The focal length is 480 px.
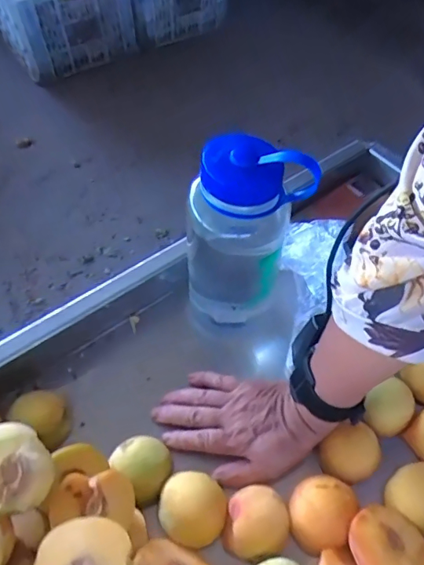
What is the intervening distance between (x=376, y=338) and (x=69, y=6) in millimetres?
1306

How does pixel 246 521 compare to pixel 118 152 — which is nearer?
pixel 246 521

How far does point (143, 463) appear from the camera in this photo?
1.411ft

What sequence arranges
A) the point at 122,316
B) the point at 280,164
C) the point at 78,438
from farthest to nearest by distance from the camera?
the point at 122,316 > the point at 78,438 > the point at 280,164

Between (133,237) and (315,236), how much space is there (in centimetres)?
66.9

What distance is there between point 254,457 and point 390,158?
449 mm

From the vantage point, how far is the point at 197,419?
1.485ft

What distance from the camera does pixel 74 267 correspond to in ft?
3.497

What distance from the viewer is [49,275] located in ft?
3.433

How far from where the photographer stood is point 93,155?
132.2 centimetres

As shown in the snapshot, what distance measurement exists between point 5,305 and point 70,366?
0.579 m

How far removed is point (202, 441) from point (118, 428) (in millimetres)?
95

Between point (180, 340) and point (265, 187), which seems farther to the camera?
point (180, 340)

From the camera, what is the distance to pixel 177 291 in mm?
555

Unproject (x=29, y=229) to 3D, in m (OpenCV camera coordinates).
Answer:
(-0.422, -0.124, 1.172)

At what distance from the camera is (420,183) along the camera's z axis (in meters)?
0.273

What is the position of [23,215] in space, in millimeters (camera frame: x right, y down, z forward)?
(-436, -157, 1176)

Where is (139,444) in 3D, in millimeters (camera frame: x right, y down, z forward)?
(-63, 144, 439)

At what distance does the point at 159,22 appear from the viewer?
1496 mm

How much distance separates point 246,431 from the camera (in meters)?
0.442

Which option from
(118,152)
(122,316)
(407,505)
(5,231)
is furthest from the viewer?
(118,152)

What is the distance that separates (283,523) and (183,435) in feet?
0.379

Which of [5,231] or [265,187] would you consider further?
[5,231]
